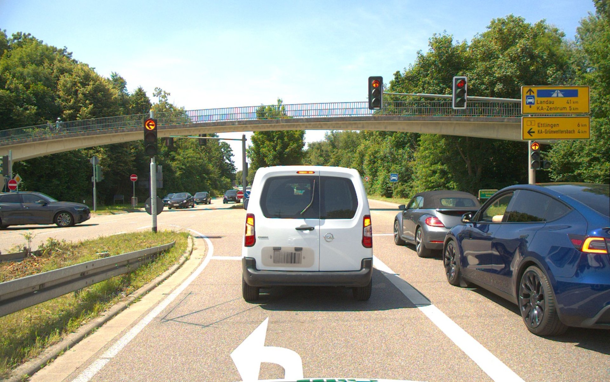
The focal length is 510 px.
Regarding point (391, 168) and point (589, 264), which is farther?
point (391, 168)

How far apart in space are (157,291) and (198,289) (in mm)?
606

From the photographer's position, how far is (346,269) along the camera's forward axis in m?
6.61

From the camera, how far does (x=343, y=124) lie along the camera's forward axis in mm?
37145

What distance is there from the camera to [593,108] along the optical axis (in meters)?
26.3

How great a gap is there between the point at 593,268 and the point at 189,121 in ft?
122

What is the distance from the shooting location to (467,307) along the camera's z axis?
22.1ft

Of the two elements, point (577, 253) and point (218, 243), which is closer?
point (577, 253)

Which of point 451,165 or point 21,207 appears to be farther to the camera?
point 451,165

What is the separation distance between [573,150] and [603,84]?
7340 mm

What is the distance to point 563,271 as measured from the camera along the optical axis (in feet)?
16.7

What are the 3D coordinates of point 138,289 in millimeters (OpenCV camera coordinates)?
(-2536, 1431, 7579)

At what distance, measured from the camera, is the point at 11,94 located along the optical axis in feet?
172

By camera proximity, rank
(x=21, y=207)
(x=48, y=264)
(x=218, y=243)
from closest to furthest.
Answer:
1. (x=48, y=264)
2. (x=218, y=243)
3. (x=21, y=207)

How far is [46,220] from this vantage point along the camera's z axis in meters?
23.5

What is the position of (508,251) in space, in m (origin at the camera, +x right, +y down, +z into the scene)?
(2.46, 0.75, 6.35)

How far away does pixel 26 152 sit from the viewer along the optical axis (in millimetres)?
44438

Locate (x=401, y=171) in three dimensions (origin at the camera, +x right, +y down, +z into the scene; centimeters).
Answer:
(1023, -171, 5731)

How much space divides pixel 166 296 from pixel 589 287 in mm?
5316

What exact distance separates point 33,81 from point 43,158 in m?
11.7

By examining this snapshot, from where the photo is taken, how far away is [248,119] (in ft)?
126

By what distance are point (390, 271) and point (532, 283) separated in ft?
13.3

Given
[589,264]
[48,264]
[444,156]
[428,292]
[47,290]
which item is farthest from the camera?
[444,156]
